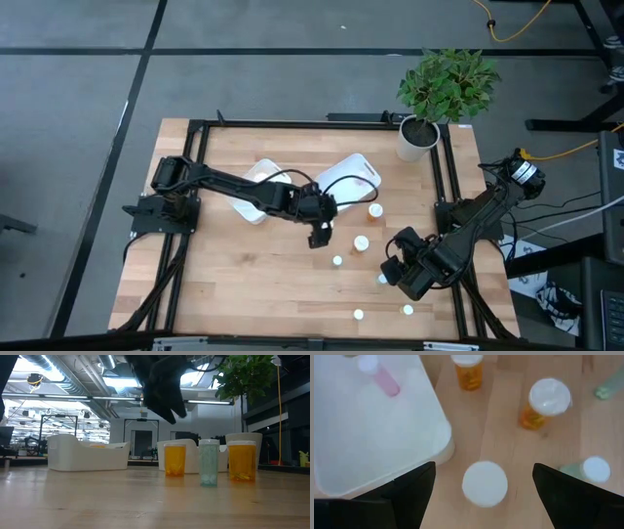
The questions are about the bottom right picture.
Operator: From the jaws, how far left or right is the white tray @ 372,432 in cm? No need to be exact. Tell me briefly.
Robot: 16 cm left, roughly.
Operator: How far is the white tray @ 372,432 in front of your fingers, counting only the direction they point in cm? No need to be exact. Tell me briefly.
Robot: About 14 cm along the axis.
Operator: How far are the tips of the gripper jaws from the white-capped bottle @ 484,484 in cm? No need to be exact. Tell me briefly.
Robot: Around 5 cm to the white-capped bottle @ 484,484.
